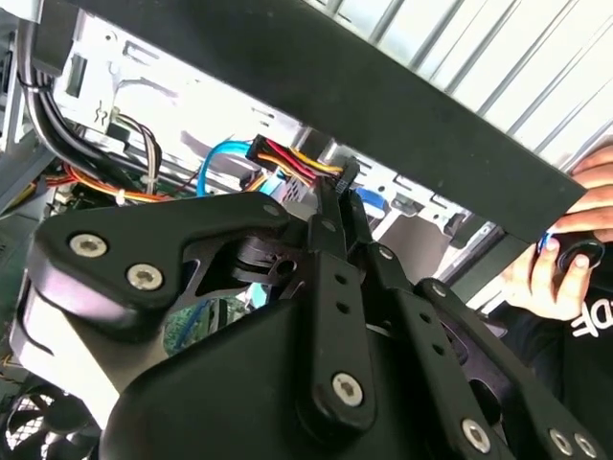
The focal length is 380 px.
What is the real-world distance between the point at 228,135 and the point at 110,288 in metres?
0.276

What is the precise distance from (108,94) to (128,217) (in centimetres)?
19.6

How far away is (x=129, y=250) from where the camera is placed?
73 mm

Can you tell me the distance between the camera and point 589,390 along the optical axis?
472 mm

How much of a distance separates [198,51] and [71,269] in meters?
0.090

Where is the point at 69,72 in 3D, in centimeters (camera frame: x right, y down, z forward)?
(-14.3, -9.4, 22.7)

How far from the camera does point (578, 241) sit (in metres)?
0.376

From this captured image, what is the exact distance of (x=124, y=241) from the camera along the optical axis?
0.247 feet

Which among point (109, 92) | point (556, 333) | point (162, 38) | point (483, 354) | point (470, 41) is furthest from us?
point (556, 333)

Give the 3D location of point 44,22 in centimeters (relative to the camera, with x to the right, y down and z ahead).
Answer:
(-8.2, -6.5, 11.8)

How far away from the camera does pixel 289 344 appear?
77 mm

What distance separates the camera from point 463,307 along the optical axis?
4.59 inches

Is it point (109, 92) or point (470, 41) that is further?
point (470, 41)

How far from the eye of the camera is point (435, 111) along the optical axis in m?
0.145

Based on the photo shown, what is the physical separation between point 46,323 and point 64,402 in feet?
1.234

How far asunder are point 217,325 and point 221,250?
26.7 centimetres

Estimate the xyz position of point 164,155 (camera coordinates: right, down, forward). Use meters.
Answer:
(-0.124, -0.063, 0.330)

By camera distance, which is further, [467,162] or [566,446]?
[467,162]

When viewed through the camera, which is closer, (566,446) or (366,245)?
(566,446)

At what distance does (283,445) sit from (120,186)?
217 millimetres

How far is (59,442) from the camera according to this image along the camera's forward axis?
13.45 inches

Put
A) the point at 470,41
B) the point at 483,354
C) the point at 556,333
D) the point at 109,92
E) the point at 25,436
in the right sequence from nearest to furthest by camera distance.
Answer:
1. the point at 483,354
2. the point at 109,92
3. the point at 470,41
4. the point at 25,436
5. the point at 556,333

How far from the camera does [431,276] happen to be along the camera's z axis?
0.210m
